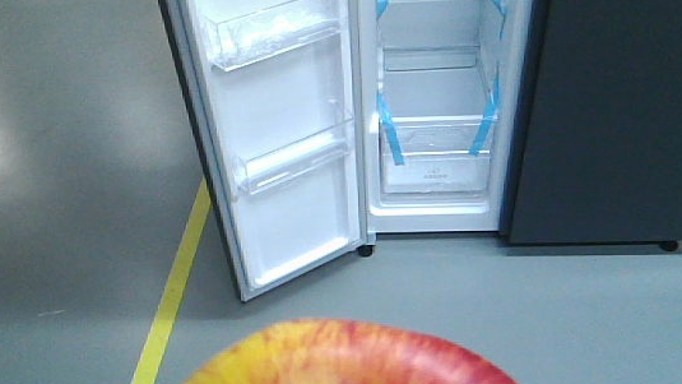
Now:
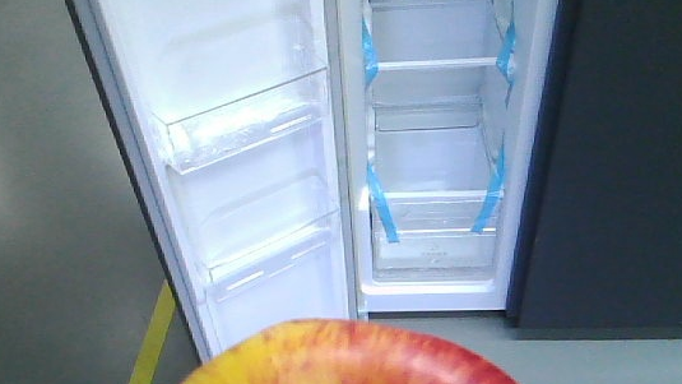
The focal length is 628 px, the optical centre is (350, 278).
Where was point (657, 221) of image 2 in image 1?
[630, 138]
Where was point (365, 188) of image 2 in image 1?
[375, 112]
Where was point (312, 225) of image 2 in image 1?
[331, 134]
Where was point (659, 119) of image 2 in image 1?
[630, 40]
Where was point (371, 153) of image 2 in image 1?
[380, 84]
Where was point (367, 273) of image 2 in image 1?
[376, 195]
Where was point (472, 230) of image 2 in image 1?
[469, 152]
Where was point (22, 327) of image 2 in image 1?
[64, 245]
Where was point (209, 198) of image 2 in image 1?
[245, 101]
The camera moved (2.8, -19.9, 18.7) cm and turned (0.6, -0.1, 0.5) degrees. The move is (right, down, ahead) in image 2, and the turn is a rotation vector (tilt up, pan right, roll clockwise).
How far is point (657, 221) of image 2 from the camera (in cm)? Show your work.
Match in image 1: (630, 138)
Lens distortion: small
Without the rotation = (630, 138) rotated by (-0.6, 0.1, -0.5) degrees = (629, 142)
Shift in y = 142 − 221 = -79 px
Pixels from centre = 142 − 278 = -136 px
Depth = (focal length × move down − pixels from centre × move ahead) / shift = (628 × (-19.9) − (-136) × 18.7) / (-79) = (-12497.2 − (-2543.2)) / (-79) = -9954 / (-79) = 126.0 cm
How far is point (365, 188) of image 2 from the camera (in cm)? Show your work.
Match in image 1: (375, 112)
Lens distortion: small
Without the rotation = (375, 112) rotated by (-0.6, 0.1, -0.5) degrees = (375, 119)
Shift in y = 119 − 188 = -69 px
Pixels from centre = 119 − 278 = -159 px
Depth = (focal length × move down − pixels from centre × move ahead) / shift = (628 × (-19.9) − (-159) × 18.7) / (-69) = (-12497.2 − (-2973.3)) / (-69) = -9523.9 / (-69) = 138.0 cm
